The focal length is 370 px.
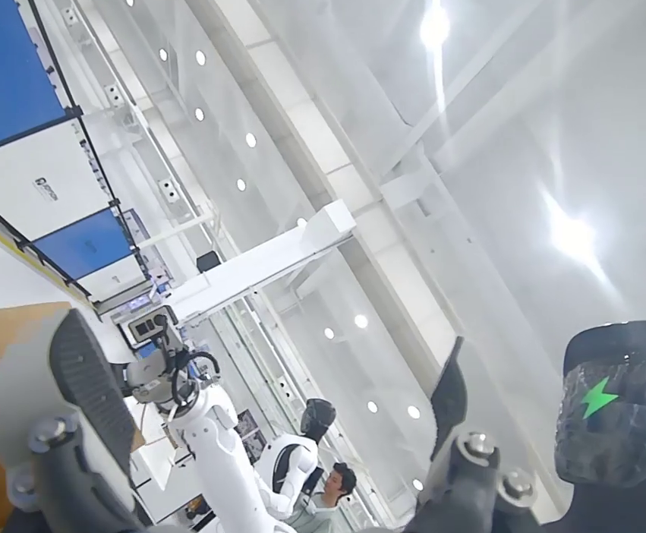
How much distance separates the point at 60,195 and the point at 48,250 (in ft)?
2.985

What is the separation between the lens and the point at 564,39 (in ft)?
10.893

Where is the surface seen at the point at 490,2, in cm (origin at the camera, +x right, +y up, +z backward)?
(146.3, 231.8, -357.3)

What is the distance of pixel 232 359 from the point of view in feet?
22.354

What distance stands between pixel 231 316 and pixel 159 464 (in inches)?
218.95

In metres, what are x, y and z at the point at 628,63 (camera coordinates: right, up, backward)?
(2.343, 1.561, -3.066)

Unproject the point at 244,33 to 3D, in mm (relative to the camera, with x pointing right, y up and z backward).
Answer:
(-1083, 3160, -5195)

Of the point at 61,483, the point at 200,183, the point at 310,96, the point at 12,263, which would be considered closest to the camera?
the point at 61,483

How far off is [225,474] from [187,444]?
0.075 m

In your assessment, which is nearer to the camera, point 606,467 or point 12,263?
point 606,467

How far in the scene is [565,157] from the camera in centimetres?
367.6

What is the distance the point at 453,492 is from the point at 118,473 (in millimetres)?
73

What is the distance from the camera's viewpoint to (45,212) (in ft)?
10.161

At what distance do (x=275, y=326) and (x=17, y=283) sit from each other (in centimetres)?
471.7

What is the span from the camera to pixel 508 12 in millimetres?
3508

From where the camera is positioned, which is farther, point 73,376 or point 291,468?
point 291,468

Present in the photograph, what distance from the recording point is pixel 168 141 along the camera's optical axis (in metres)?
6.922

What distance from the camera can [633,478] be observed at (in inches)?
15.18

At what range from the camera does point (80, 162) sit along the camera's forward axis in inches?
112.18

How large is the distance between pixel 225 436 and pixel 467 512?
55.0cm

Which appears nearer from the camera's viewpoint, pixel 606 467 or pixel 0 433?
pixel 0 433

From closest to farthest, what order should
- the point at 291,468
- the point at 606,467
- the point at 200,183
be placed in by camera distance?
1. the point at 606,467
2. the point at 291,468
3. the point at 200,183

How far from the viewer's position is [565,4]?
3209 millimetres
